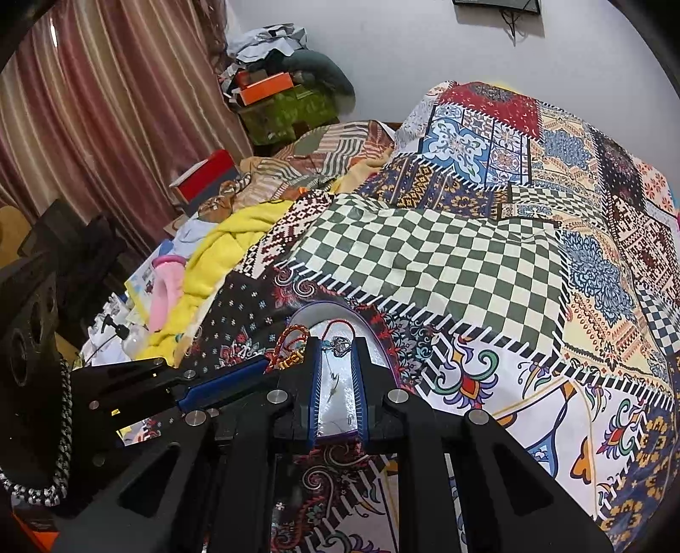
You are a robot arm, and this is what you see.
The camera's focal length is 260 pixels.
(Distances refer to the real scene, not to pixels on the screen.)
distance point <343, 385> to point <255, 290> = 14.1 centimetres
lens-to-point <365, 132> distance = 81.4 centimetres
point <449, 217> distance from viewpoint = 24.0 centimetres
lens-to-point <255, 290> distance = 25.1 centimetres
